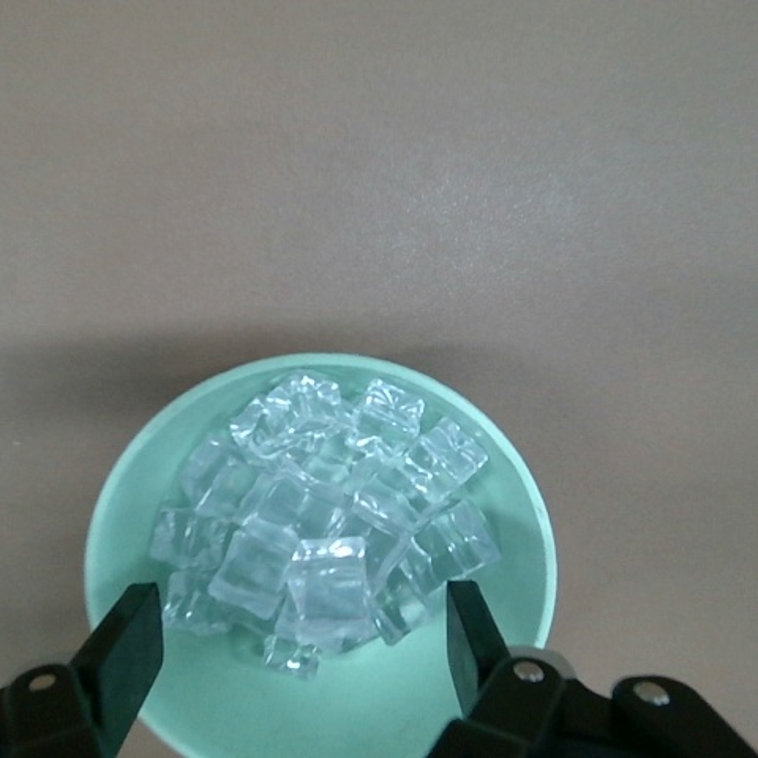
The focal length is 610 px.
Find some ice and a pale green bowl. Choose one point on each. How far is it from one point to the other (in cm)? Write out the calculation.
Ice: pixel (250, 580), depth ~ 20.4 cm
Pale green bowl: pixel (379, 701), depth ~ 20.1 cm
Difference across the image ~ 5.9 cm
Depth difference = 20.4 - 20.1 = 0.3 cm
Distance = sqrt(difference across the image**2 + depth difference**2) = sqrt(5.9**2 + 0.3**2) = 5.9 cm
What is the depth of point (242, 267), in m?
0.21
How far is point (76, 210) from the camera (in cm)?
21.2
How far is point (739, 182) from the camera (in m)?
0.21
